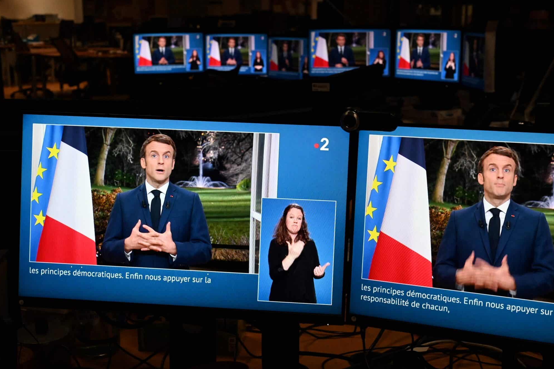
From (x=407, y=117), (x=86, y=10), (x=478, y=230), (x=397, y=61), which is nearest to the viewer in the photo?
(x=478, y=230)

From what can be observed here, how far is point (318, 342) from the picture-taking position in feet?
4.70

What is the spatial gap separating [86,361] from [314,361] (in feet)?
1.72

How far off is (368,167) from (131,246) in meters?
0.48

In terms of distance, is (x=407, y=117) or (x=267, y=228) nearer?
(x=267, y=228)

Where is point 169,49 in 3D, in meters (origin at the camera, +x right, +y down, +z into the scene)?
(-1.00, -1.25, 5.45)

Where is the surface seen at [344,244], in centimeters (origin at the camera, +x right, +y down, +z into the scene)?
(13, 11, 112)

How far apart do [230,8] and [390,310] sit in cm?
1021

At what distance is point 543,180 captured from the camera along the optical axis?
1005 millimetres

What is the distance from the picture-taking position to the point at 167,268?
1.15m

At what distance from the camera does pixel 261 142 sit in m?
1.12

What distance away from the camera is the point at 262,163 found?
1.12 meters

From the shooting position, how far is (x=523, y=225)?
1.03 m

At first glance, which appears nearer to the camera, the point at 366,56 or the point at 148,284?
the point at 148,284

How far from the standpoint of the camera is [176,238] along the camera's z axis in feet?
3.75

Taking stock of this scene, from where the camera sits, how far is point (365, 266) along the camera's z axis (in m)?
1.11

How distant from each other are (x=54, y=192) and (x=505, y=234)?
2.81 feet

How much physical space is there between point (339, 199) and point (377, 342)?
0.48 m

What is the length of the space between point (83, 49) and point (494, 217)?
9637mm

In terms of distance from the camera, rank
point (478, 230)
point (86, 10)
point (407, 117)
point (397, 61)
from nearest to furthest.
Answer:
point (478, 230)
point (407, 117)
point (397, 61)
point (86, 10)

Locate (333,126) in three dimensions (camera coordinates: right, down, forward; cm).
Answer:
(11, -11, 111)

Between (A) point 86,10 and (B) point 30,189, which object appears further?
(A) point 86,10

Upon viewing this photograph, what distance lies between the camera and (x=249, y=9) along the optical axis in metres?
10.6
